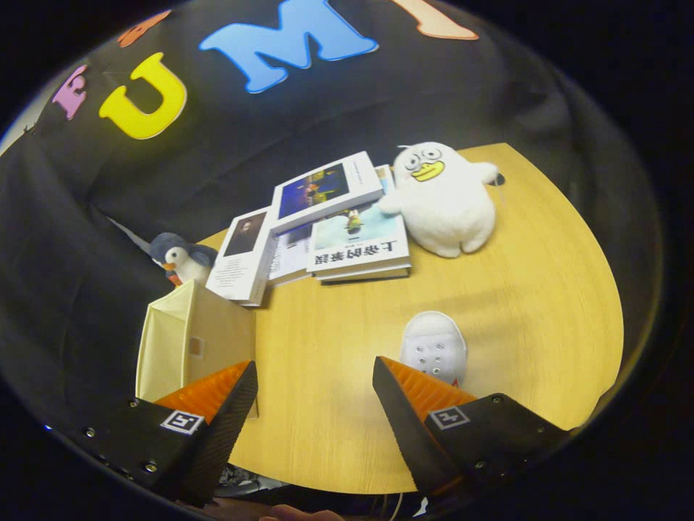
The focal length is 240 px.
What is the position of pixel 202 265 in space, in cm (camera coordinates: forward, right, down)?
(52.4, -36.4, 1.1)

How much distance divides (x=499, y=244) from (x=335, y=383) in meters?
0.382

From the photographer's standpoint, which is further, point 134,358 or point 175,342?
point 134,358

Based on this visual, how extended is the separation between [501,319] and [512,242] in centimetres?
16.3

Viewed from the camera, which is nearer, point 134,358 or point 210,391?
point 210,391

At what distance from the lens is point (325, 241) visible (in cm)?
40.7

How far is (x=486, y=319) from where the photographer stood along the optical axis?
0.299 meters

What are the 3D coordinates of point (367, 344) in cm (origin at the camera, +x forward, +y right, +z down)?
(34.5, 3.5, 14.8)

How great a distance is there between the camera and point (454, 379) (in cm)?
22.9

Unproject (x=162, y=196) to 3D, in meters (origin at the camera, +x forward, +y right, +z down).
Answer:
(0.663, -0.680, -0.291)

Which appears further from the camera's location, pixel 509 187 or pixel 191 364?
pixel 509 187

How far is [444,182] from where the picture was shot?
0.965ft

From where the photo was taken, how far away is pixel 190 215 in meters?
0.765

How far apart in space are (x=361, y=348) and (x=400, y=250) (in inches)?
7.14

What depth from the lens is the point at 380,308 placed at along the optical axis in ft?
1.235

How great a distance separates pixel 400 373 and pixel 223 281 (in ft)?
1.469

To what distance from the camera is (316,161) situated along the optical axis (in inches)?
24.86

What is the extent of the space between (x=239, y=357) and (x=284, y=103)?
667 millimetres

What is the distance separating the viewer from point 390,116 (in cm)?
48.9

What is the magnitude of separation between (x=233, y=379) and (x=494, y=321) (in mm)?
340

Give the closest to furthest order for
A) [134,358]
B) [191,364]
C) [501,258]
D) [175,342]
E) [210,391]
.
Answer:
[210,391], [191,364], [501,258], [175,342], [134,358]

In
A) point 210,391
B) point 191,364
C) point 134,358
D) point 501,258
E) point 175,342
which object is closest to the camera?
point 210,391

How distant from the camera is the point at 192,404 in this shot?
0.069 m
